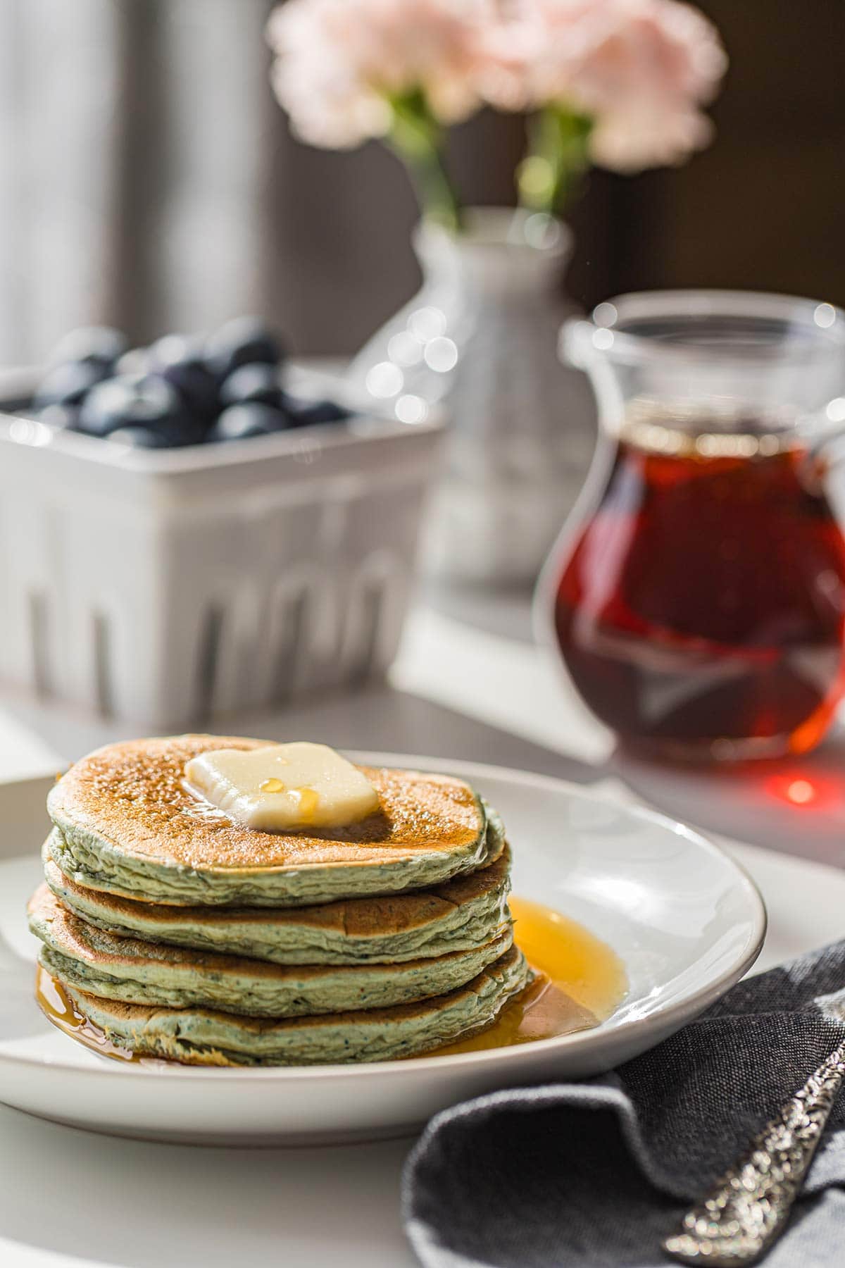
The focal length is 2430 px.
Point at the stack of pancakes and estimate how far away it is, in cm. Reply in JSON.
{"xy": [272, 914], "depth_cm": 46.7}
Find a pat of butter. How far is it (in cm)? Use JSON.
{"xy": [284, 786], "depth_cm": 49.9}
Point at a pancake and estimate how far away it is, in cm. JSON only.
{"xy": [237, 973], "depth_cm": 46.5}
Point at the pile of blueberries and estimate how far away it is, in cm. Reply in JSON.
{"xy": [175, 388], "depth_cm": 77.6}
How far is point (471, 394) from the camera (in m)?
0.865
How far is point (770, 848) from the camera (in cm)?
65.3
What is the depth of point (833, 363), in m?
0.687
